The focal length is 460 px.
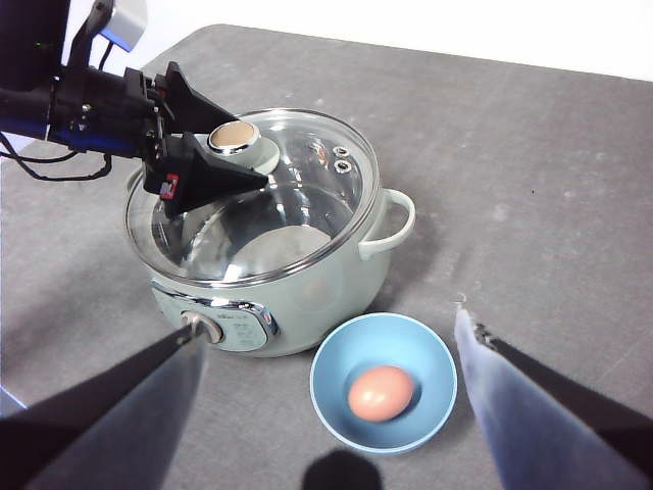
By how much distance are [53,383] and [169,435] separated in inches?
18.14

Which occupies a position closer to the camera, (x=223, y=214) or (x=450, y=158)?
(x=223, y=214)

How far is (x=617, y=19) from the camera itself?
0.63m

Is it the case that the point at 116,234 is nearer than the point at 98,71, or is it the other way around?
the point at 98,71

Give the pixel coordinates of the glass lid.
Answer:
(256, 199)

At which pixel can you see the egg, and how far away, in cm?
[380, 392], 38.5 cm

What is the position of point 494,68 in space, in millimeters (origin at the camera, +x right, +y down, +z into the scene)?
(260, -285, 753)

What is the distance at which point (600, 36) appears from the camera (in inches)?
25.89

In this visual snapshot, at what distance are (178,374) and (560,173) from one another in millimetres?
580

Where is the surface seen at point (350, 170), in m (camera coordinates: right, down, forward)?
(0.015, -0.070, 0.444)

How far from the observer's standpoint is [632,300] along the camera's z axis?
0.45 meters

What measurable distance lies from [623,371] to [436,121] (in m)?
0.41

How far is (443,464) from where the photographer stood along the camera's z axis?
379mm

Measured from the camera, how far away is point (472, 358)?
4.75 inches

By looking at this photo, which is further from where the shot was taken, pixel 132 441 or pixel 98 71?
pixel 98 71

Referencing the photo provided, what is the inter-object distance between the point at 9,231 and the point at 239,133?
468mm

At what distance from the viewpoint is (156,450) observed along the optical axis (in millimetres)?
101

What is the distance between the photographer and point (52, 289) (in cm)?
56.7

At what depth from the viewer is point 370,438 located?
15.12 inches

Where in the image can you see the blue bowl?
[337,357]
